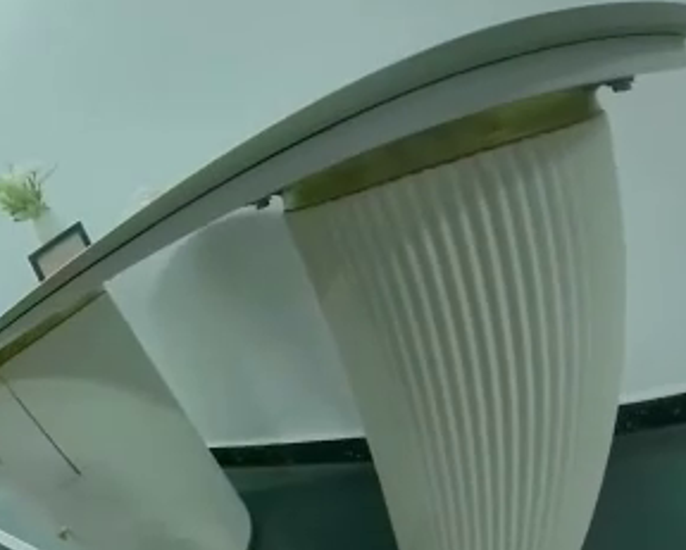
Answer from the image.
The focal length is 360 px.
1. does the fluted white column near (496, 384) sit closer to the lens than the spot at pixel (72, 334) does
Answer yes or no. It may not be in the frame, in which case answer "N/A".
Yes
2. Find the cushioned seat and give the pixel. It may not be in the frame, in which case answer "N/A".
N/A
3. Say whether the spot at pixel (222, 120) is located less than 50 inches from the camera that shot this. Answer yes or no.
Yes
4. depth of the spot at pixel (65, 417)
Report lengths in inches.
Maybe 15.9 inches.
